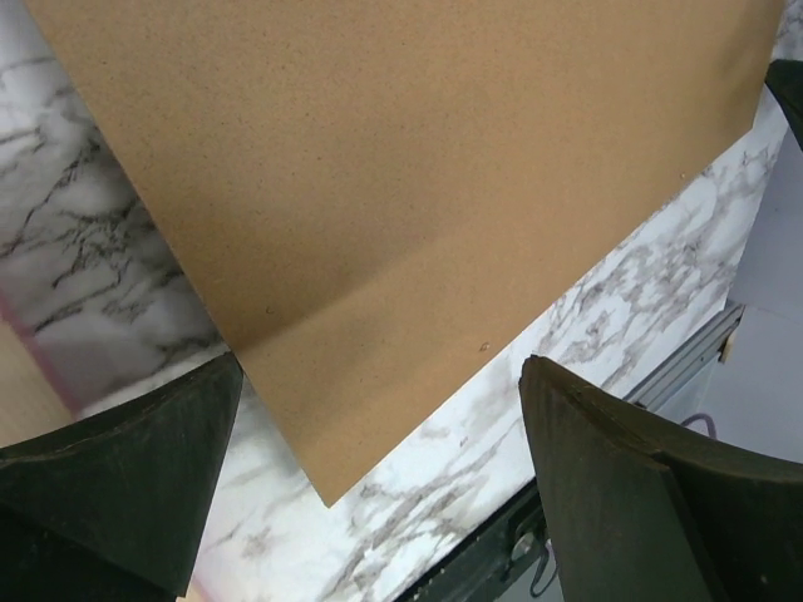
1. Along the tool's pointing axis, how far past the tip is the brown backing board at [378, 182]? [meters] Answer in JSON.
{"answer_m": 0.056}
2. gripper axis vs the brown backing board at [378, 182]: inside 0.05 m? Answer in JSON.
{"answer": true}
